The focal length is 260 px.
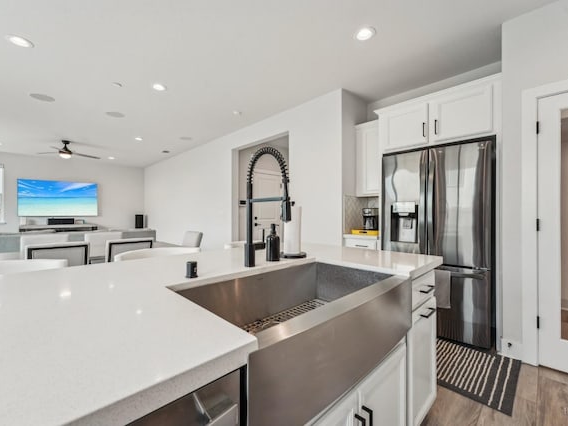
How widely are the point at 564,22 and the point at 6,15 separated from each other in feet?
13.6

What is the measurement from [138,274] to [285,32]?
226 centimetres

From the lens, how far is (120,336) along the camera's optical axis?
0.52 metres

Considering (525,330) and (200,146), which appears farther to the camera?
(200,146)

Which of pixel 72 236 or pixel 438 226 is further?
pixel 72 236

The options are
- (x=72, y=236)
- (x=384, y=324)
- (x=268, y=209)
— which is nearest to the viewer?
(x=384, y=324)

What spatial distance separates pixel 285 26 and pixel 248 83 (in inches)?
42.4

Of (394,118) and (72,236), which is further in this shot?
(72,236)

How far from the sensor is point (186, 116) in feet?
13.9

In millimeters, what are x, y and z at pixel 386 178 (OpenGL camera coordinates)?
(1093, 370, -2854)

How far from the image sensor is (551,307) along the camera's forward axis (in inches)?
76.2

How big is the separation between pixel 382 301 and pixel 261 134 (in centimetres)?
400

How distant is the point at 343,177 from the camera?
332 centimetres

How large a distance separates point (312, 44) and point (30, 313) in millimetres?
2705

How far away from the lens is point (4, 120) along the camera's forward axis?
4.28m

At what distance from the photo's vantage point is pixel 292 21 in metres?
2.14

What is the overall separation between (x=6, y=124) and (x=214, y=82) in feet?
13.7

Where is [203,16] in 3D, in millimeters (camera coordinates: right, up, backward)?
(-637, 1550, -2075)

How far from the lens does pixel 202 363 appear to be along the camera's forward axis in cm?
44

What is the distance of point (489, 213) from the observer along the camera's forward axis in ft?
7.23

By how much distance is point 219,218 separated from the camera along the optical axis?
17.4ft

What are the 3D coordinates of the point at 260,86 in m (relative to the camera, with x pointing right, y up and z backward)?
(-0.29, 1.56, -3.26)

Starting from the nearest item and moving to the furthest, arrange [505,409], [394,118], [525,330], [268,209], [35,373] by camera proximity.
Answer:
[35,373] < [505,409] < [525,330] < [394,118] < [268,209]
